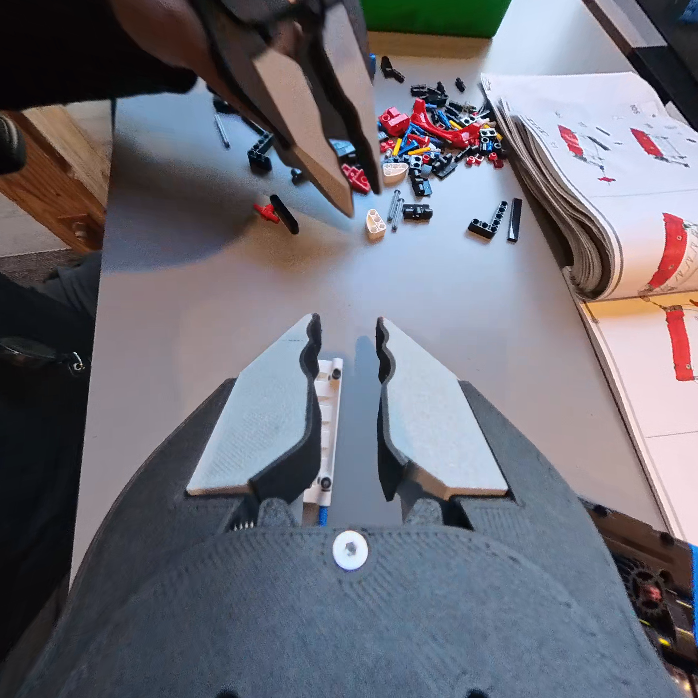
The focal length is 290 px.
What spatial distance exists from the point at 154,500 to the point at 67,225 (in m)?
1.127

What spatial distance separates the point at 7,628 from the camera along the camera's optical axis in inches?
7.70

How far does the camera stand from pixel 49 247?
39.07 inches

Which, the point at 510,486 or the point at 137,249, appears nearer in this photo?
the point at 510,486

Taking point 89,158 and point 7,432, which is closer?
point 7,432

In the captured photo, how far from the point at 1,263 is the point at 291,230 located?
4.357 ft

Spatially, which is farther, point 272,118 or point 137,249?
point 137,249

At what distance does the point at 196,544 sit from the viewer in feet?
0.177

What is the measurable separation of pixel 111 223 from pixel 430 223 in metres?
0.265

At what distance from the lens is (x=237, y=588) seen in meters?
0.045

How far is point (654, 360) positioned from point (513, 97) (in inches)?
11.37

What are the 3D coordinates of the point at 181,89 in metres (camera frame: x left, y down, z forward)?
(0.130, -0.201, 0.227)

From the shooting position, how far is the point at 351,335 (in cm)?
21.8

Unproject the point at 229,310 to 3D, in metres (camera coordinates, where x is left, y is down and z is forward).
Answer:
(0.089, -0.029, 0.219)

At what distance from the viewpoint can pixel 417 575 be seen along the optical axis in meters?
0.047

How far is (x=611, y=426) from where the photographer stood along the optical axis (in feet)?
0.673

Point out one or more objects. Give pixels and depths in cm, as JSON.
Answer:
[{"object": "thick instruction booklet", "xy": [604, 196], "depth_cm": 22.5}, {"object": "desk", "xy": [226, 302], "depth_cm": 22.1}, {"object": "plain grey table", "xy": [211, 287], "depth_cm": 22.4}]

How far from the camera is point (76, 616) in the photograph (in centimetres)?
4.5
